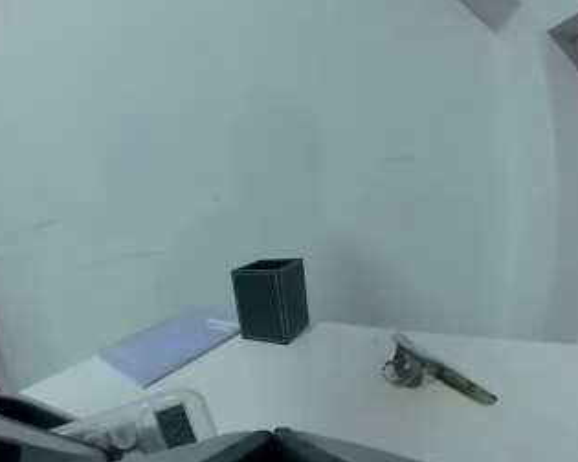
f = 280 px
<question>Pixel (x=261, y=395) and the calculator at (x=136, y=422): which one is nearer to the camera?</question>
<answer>The calculator at (x=136, y=422).</answer>
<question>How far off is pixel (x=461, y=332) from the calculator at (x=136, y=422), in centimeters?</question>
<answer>Just about 93.4 centimeters.</answer>
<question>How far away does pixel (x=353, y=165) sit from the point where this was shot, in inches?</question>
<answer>29.4 inches.</answer>
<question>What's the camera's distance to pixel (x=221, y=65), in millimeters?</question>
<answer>About 731 millimeters.</answer>
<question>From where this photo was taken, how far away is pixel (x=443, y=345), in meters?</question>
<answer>0.361 meters from the camera.</answer>
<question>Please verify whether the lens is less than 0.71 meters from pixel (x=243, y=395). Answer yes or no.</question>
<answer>yes</answer>
